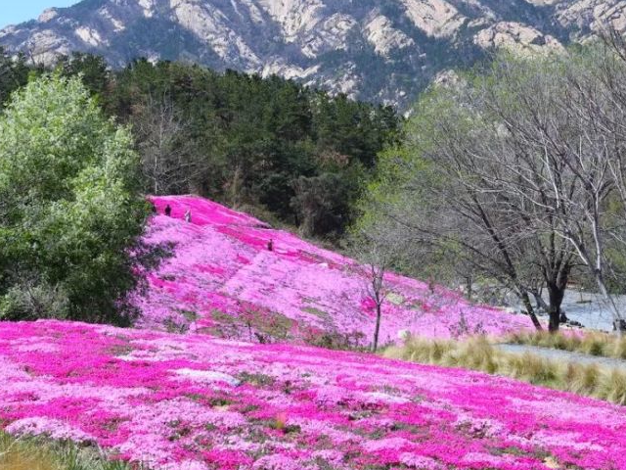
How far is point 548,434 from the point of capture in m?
8.39

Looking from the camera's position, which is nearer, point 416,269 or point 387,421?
point 387,421

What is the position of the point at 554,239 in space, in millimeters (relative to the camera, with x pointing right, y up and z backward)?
(7005, -128, -22471)

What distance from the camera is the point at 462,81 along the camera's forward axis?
1045 inches

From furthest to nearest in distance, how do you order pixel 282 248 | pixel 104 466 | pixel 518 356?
pixel 282 248 > pixel 518 356 > pixel 104 466

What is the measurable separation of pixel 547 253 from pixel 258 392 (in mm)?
15177

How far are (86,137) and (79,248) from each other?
4887 millimetres

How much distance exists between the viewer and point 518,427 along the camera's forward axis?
28.1ft

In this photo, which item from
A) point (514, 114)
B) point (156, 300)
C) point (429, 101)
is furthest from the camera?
point (429, 101)

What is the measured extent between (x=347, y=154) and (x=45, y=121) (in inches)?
1952

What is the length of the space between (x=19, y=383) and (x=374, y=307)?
22452 mm

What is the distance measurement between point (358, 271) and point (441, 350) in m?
15.8

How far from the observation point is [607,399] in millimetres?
13328

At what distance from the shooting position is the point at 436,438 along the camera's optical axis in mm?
7719

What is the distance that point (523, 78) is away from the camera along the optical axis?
23.1 m

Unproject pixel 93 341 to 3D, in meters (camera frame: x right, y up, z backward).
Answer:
(-3.62, -1.75, -12.96)

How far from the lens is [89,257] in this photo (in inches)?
851

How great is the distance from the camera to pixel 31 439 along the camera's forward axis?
690cm

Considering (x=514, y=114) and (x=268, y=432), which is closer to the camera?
(x=268, y=432)

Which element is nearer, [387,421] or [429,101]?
[387,421]

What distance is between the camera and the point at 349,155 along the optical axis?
72857 mm

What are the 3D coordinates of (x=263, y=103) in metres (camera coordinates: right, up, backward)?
(-4.71, 12.59, -75.12)

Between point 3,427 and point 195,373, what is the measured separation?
10.1 feet
